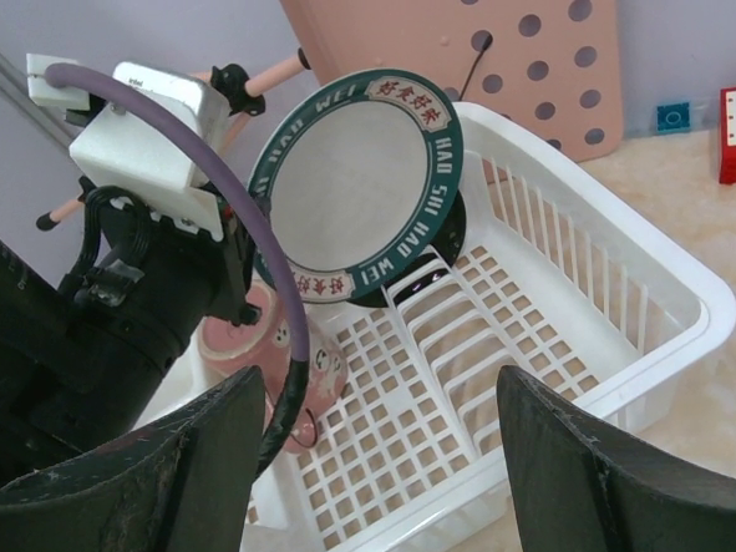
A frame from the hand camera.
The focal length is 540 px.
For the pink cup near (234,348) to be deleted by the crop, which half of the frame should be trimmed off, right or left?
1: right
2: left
2
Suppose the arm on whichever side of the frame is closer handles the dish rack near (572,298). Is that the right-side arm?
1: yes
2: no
1
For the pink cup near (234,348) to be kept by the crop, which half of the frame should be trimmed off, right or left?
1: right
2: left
1
